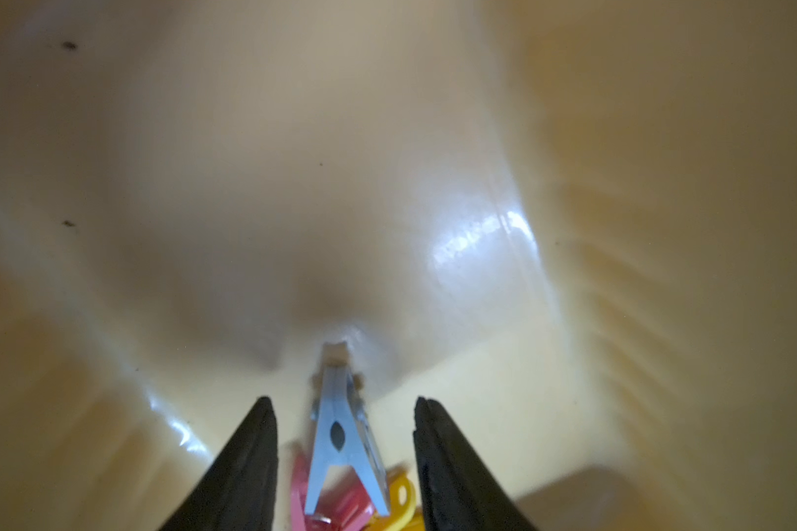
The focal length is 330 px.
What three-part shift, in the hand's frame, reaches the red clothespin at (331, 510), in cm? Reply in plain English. Measured from the fingertips in the gripper frame, the red clothespin at (331, 510) lies 0.7 cm to the left, 5.3 cm down and 0.4 cm forward.
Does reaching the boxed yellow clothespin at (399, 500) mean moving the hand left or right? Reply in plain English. The lateral correction needed for the boxed yellow clothespin at (399, 500) is to the right.
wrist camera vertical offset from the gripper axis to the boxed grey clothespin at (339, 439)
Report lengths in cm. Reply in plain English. For the arm to point straight at the boxed grey clothespin at (339, 439), its up/down shift in the gripper's own frame is 1.4 cm down.
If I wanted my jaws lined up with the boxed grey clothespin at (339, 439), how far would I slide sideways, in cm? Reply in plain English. The left/right displacement of the boxed grey clothespin at (339, 439) relative to the tool tip is 0.4 cm to the left.
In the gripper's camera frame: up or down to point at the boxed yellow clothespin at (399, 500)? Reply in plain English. To face the boxed yellow clothespin at (399, 500) head-on, the arm should shift in its camera frame down.
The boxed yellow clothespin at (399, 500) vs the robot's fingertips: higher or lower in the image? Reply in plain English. In the image, the boxed yellow clothespin at (399, 500) appears lower than the robot's fingertips.
